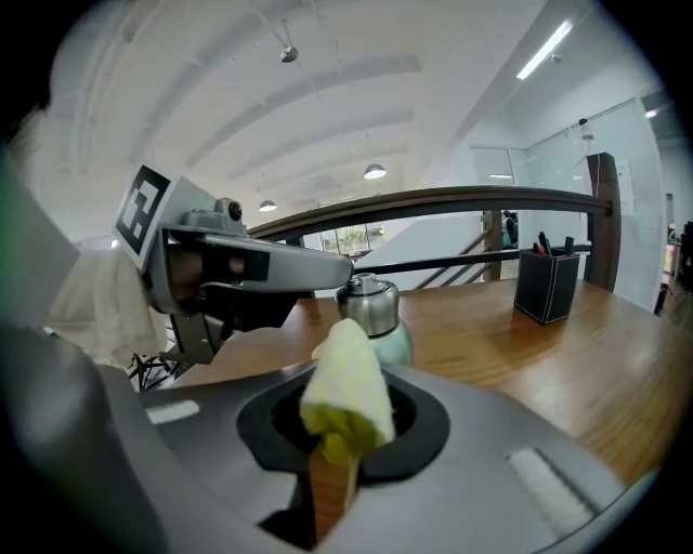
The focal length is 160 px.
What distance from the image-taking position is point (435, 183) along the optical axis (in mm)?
3363

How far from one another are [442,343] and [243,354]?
0.37 m

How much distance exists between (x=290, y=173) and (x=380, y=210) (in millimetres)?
5958

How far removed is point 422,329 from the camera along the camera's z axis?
0.899 ft

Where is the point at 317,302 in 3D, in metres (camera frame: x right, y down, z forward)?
(-0.090, 0.079, 0.510)

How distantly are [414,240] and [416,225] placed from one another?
0.675ft

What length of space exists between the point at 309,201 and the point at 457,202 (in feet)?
24.76

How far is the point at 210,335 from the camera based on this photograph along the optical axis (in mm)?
110

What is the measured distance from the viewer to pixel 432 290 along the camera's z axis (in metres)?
0.43

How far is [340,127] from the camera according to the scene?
317.9 cm

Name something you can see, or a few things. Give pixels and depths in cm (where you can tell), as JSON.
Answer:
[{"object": "steel lid", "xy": [370, 303], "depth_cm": 11.9}, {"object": "cloth", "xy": [348, 395]}]

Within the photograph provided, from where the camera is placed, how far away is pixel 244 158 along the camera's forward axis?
357.5 cm

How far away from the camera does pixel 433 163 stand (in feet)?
10.06

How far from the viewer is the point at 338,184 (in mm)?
6396

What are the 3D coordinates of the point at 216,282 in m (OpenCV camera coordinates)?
(-0.096, 0.004, 0.103)

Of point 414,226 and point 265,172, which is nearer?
point 414,226

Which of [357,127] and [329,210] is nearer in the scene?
[329,210]

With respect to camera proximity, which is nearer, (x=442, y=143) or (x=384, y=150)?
(x=442, y=143)
